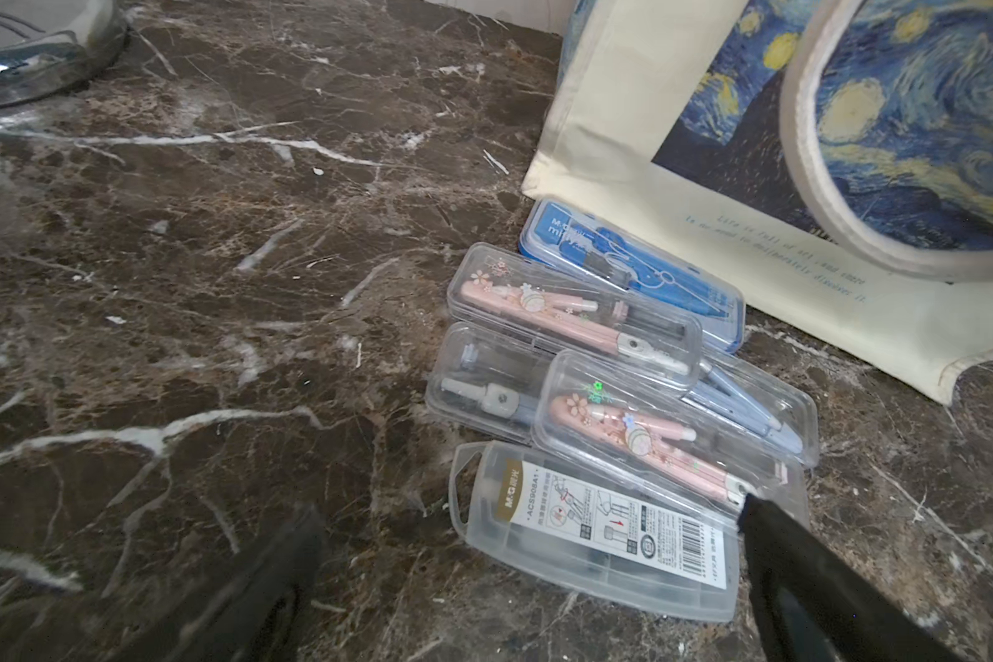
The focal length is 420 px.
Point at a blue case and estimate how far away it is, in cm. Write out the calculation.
Location: (569, 239)
Edges: (527, 220), (743, 326)
Size in pixels = sqrt((743 - 527)^2 + (326 - 220)^2) = 241 px
Actual size ≈ 15.8 cm
Depth = focal length * actual size / size in pixels = 420 * 15.8 / 241 = 27.5 cm
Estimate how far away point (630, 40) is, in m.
0.208
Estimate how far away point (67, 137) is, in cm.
22.2
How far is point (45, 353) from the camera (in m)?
0.173
